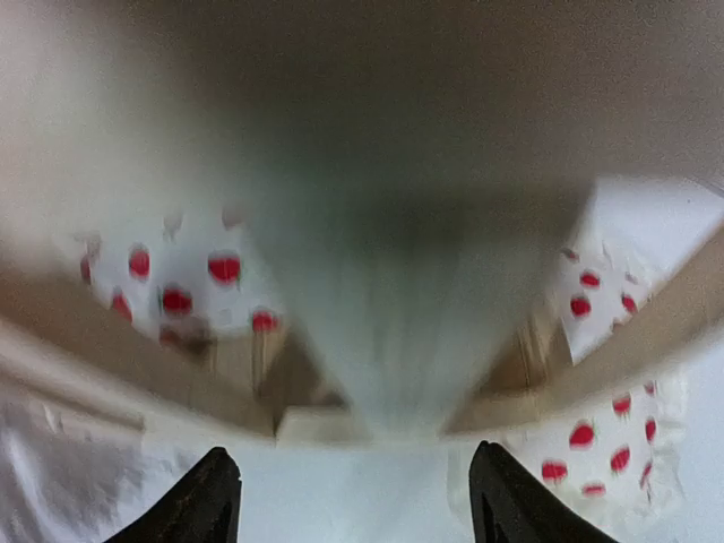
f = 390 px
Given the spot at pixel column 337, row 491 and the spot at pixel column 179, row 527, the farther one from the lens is the spot at pixel column 337, row 491.
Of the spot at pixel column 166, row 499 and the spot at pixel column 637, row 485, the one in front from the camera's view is the spot at pixel column 166, row 499.
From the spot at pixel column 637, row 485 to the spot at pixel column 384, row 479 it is 177 mm.
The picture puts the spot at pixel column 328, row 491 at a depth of 239 mm.
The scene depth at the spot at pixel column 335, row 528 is 229 mm.
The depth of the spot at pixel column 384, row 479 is 238 mm.
